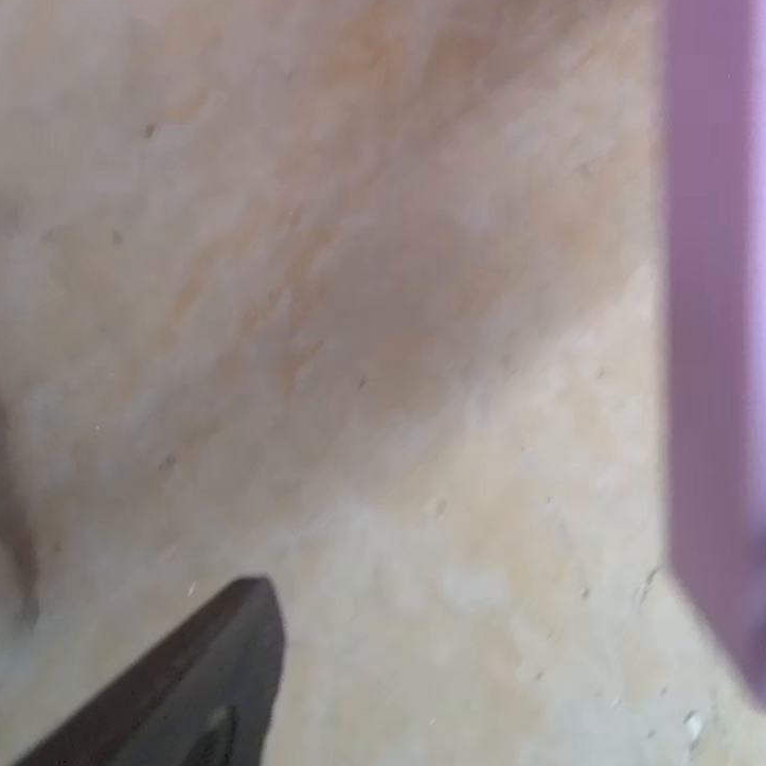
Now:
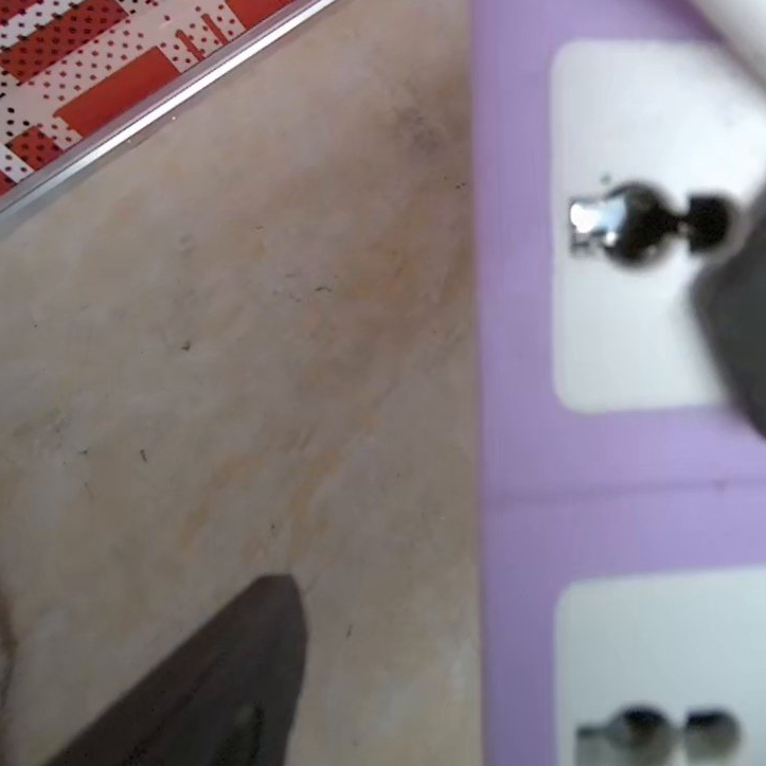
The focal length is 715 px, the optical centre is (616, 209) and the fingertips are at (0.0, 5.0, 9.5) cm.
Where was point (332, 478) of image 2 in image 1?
[328, 251]
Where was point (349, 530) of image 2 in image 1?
[351, 295]
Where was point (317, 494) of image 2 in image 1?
[314, 265]
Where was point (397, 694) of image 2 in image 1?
[416, 428]
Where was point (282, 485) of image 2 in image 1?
[276, 259]
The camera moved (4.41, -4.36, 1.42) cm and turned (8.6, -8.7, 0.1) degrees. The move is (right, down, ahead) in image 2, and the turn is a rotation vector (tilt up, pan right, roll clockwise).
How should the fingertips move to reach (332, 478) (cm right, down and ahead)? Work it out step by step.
Match in image 1: (328, 251)
Lens distortion: small, but non-square pixels can throw off triangulation
Depth by eye ≈ 30.7 cm
Right of the camera ≈ -12.2 cm
Down from the camera ≈ 10.8 cm
Offset = (right, down, depth) - fingertips = (-12.2, 10.8, 30.7) - (0.0, 5.0, 9.5) = (-12.2, 5.8, 21.2) cm
Would the fingertips close on that exact spot? no
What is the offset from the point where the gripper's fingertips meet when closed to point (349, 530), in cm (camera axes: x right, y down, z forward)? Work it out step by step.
Match in image 1: (351, 295)
Lens distortion: small, but non-square pixels can throw off triangulation
Depth by eye ≈ 29.6 cm
Right of the camera ≈ -11.1 cm
Down from the camera ≈ 12.5 cm
Offset = (right, down, depth) - fingertips = (-11.1, 12.5, 29.6) - (0.0, 5.0, 9.5) = (-11.1, 7.5, 20.1) cm
Would the fingertips close on that exact spot? no
